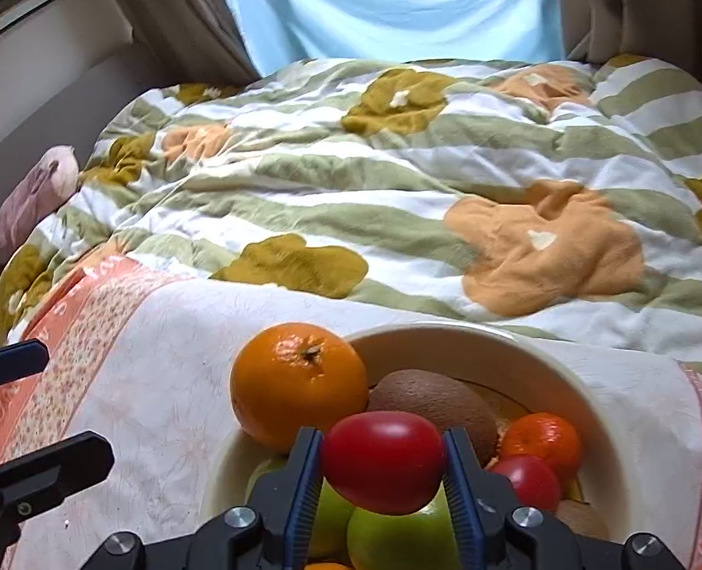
Question: Which is nearer to us in this shot, the surface at (692, 143) or the surface at (437, 41)?
Answer: The surface at (692, 143).

Question: From the viewpoint of this shot, is the surface at (292, 300) under 130 mm away? Reply YES or NO.
Answer: NO.

Question: Guess how far the surface at (196, 65) is from the lens. (in mm)
Answer: 1353 mm.

Question: how far away is the surface at (411, 549) from the camera in this shot
(in mm)
Answer: 116 mm.

